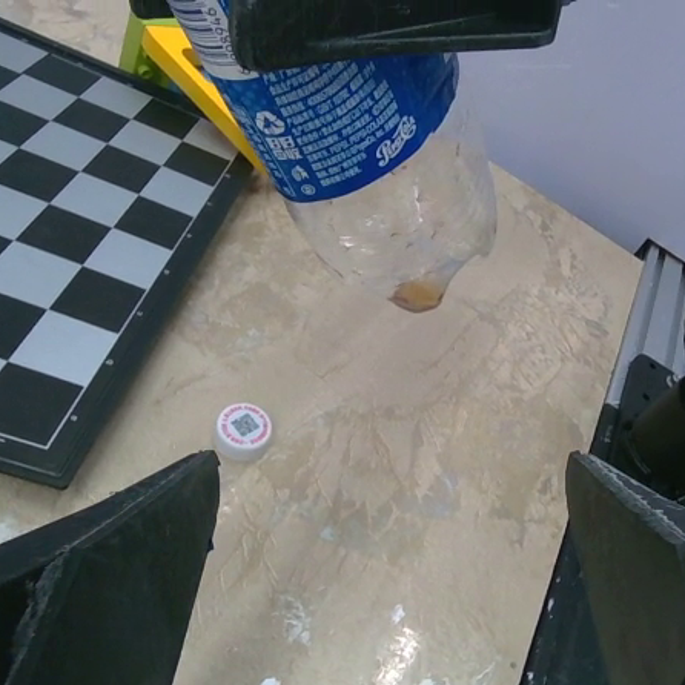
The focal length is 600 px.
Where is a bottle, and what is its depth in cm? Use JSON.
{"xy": [370, 146], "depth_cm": 14.9}
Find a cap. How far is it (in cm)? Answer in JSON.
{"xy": [244, 429], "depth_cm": 31.5}
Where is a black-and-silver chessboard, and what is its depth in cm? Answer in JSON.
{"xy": [80, 188], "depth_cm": 35.6}
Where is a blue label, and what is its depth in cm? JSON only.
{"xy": [329, 129], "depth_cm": 14.2}
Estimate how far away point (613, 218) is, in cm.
63.5
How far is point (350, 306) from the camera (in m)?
0.415
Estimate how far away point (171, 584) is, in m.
0.119
